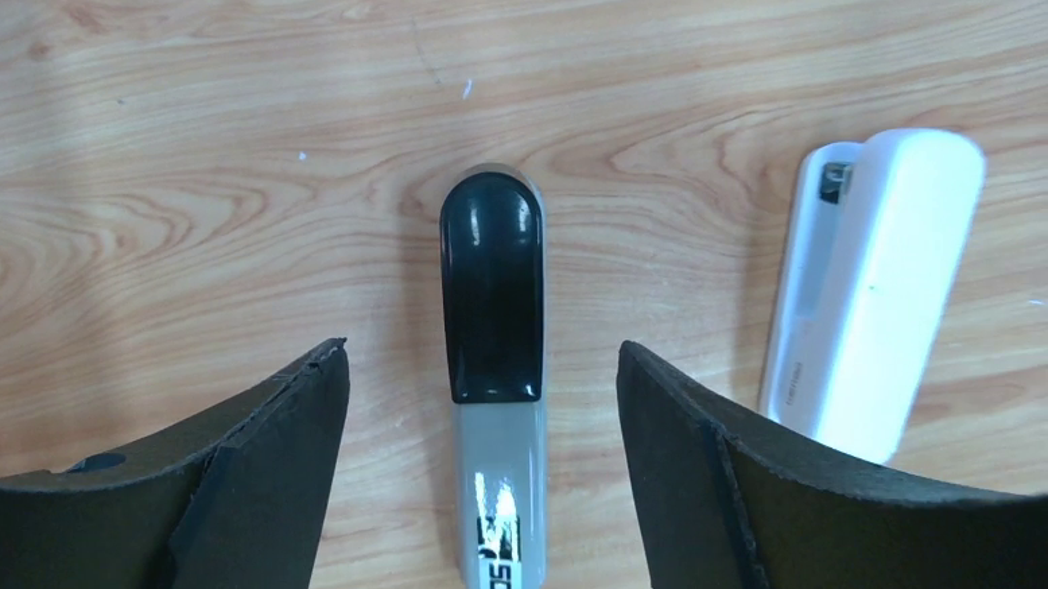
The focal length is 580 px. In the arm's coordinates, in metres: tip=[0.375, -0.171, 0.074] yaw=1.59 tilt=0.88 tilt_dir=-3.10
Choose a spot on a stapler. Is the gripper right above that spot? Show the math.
Stapler: at (887, 196)
Going straight down, the gripper lands at: (483, 344)
Offset right in the picture ≈ 0.113 m
Offset up in the picture ≈ 0.044 m
Picture right, in the arm's axes = (cos(yaw), sin(yaw)) = (cos(1.59), sin(1.59)) = (-0.019, 1.000)
Picture up, in the arm's axes = (-sin(yaw), cos(yaw)) = (-1.000, -0.019)
Move = offset right · picture right + offset up · picture up = 0.113 · (-0.019, 1.000) + 0.044 · (-1.000, -0.019) = (-0.046, 0.112) m
Goal = tip + move = (0.375, -0.171) + (-0.046, 0.112) = (0.329, -0.059) m
Length of the move = √((-0.046)² + 0.112²) = 0.121 m
Lined up (within 0.02 m)? 0.121 ≥ 0.02, so no
